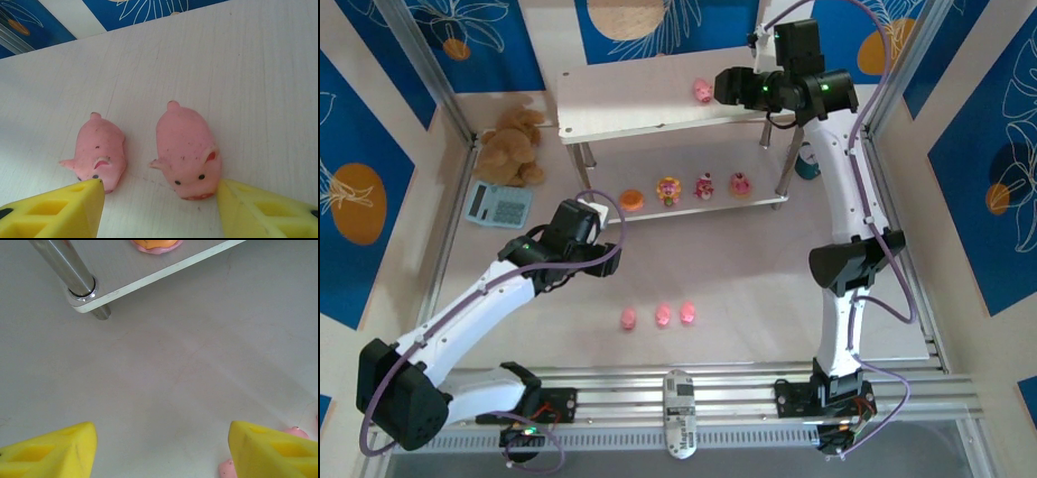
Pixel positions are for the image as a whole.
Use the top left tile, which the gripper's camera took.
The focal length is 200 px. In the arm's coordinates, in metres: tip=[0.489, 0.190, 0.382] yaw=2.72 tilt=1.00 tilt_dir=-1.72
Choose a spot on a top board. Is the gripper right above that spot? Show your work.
Top board: at (248, 59)
Spot straight below the gripper: (172, 192)
Error right in the image ≈ 0.053 m
Error up in the image ≈ 0.077 m
Image right, in the arm's axes = (cos(yaw), sin(yaw)) = (cos(2.72), sin(2.72)) = (-0.912, 0.409)
Image up, in the arm's axes = (-sin(yaw), cos(yaw)) = (-0.409, -0.912)
Move = error right · image right + error up · image up = 0.053 · (-0.912, 0.409) + 0.077 · (-0.409, -0.912) = (-0.080, -0.049) m
Goal = tip + move = (0.489, 0.190) + (-0.080, -0.049) = (0.409, 0.141) m
Length of the move = √((-0.080)² + (-0.049)²) = 0.094 m
Lined up (within 0.02 m)? 0.094 ≥ 0.02, so no
